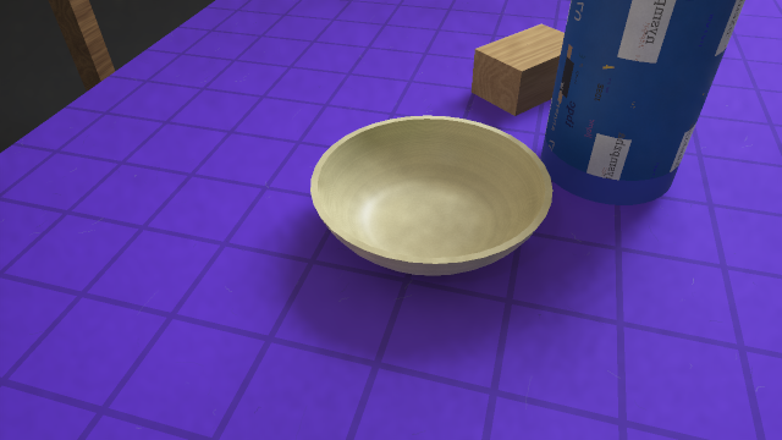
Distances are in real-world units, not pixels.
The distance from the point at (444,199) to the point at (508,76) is 10.1 centimetres.
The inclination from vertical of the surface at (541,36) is 90°.
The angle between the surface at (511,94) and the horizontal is 89°.
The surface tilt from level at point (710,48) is 90°.
